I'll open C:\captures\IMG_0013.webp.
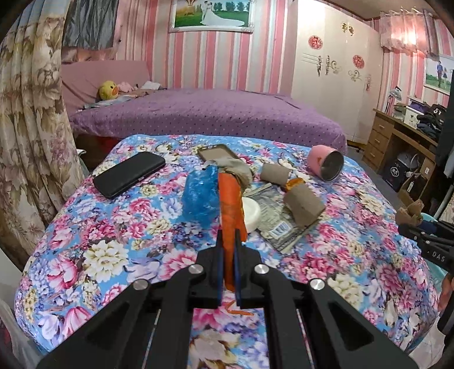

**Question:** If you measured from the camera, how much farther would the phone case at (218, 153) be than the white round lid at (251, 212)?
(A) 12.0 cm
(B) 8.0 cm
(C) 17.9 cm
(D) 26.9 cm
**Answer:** C

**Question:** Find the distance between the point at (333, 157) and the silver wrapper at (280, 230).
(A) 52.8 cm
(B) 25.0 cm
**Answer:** B

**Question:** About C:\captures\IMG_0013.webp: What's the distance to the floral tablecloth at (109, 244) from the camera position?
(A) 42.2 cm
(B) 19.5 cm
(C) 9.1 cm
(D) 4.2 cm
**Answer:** B

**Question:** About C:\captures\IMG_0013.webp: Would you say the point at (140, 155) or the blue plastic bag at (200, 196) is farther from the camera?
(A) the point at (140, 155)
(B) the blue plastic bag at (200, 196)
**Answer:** A

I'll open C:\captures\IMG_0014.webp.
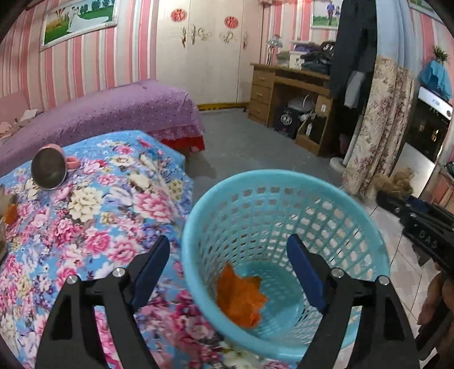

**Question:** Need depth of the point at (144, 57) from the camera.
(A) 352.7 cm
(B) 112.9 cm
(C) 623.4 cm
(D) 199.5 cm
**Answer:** D

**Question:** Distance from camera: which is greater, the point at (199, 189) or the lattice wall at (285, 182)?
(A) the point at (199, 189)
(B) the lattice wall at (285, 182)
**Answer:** A

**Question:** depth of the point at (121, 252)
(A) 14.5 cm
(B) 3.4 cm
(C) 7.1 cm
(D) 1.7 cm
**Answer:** A

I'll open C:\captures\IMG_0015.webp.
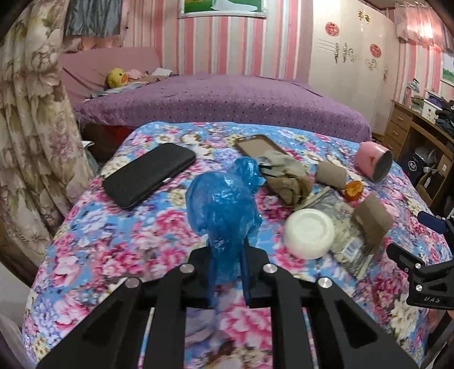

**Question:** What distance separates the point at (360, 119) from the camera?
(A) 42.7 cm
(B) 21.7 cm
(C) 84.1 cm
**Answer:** C

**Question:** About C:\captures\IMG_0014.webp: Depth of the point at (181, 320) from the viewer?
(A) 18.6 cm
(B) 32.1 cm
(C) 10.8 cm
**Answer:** C

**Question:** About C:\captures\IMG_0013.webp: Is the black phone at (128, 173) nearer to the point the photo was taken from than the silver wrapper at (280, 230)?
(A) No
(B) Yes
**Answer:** A

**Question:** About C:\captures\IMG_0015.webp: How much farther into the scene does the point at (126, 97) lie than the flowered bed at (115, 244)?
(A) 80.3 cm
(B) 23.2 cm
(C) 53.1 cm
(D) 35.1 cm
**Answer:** A

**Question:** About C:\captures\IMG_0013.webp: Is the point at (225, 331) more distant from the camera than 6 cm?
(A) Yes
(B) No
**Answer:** A

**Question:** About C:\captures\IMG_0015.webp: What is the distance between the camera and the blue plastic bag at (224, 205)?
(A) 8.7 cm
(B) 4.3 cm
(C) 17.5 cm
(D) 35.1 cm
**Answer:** A

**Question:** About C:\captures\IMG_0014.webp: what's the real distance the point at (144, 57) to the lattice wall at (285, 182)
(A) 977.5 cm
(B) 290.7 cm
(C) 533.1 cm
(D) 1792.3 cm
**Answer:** B

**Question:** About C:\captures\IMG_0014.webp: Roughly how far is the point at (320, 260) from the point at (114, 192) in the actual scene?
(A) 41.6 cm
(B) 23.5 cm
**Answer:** B

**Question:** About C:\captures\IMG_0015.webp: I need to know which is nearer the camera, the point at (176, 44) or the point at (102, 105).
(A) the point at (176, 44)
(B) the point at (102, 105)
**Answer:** B

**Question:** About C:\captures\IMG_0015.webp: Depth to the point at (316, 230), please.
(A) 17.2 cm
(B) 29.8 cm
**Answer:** A

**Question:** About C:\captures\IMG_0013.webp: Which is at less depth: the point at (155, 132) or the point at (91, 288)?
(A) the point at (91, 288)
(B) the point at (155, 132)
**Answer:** A

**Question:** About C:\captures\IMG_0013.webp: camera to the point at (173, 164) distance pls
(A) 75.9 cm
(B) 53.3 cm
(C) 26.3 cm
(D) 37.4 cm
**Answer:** D

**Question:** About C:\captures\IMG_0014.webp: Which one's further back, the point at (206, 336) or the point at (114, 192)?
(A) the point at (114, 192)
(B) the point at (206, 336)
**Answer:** A

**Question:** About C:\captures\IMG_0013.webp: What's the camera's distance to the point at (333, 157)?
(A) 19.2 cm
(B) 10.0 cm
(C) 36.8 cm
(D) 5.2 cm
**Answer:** C

